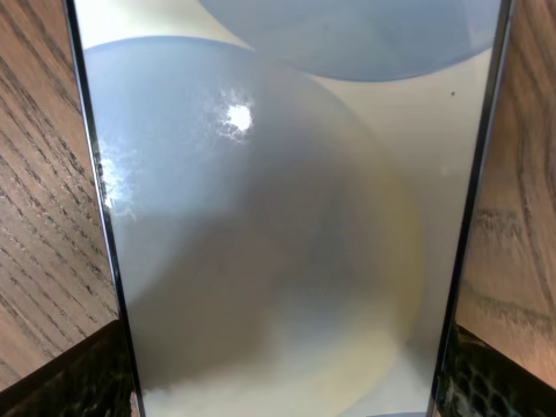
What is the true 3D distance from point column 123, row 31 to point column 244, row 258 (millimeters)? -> I'd say 48 millimetres.
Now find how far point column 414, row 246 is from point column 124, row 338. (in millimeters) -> Straight line: 67 millimetres.
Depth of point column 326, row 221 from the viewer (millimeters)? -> About 76 millimetres.
